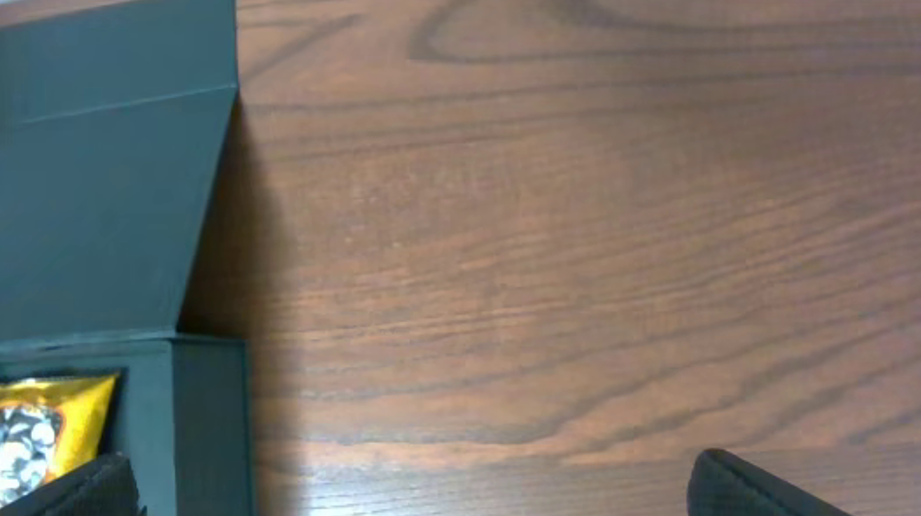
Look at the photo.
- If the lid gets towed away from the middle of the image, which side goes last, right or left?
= right
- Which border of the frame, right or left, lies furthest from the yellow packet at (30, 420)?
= right
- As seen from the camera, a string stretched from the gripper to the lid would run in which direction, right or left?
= left
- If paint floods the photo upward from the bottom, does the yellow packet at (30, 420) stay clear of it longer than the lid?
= no
